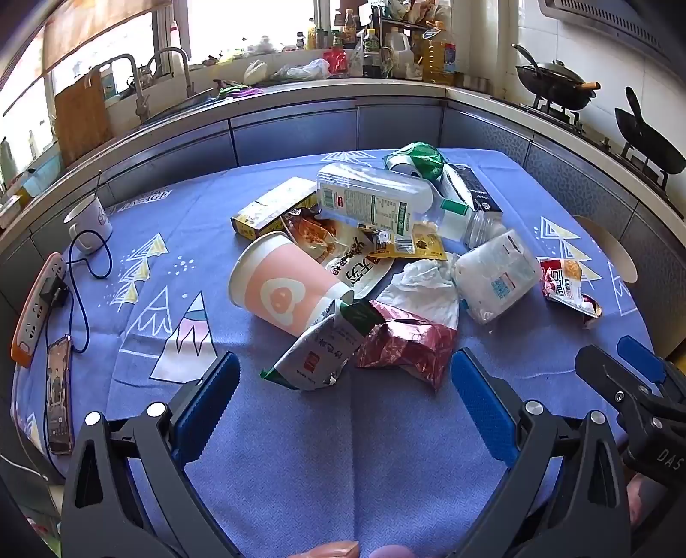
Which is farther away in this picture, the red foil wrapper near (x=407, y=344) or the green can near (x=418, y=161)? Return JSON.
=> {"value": "green can"}
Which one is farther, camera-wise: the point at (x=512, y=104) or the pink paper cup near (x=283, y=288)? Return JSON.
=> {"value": "point at (x=512, y=104)"}
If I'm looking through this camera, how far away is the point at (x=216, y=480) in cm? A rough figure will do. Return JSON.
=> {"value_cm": 14}
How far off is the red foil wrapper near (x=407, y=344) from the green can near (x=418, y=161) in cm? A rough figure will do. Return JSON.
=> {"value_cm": 26}
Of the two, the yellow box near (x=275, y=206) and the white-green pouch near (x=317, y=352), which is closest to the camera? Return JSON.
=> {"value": "white-green pouch"}
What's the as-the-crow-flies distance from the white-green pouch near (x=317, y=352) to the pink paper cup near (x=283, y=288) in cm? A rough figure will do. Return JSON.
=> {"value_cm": 5}
